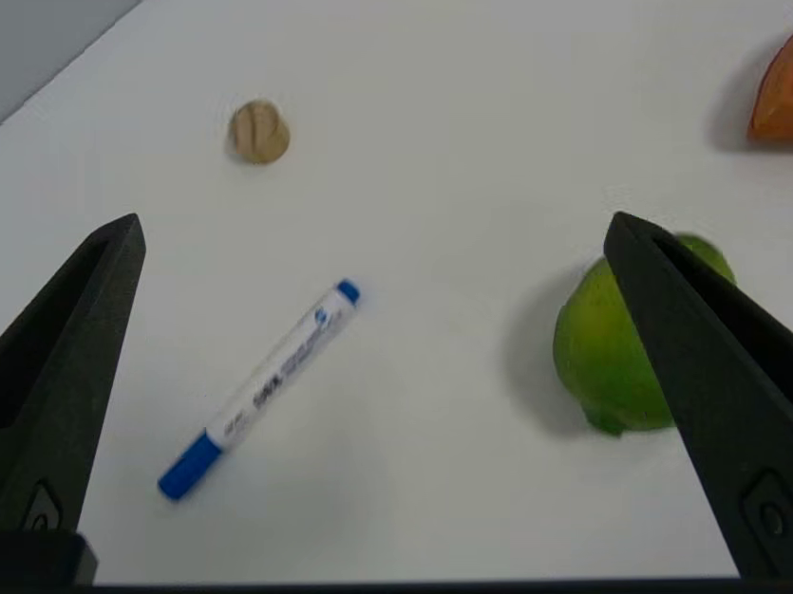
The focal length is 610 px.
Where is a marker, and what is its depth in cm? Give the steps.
Pixel: (260, 386)
Opposite edges: (166, 497), (355, 285)
Apparent size = √((355 − 166)² + (497 − 285)²) = 284 px
Physical size ≈ 14.5 cm
Distance = focal length × physical size ÷ apparent size = 610 × 14.5 ÷ 284 = 31.1 cm
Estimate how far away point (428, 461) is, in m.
0.29
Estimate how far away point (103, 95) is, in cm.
42.8
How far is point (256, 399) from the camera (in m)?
0.31
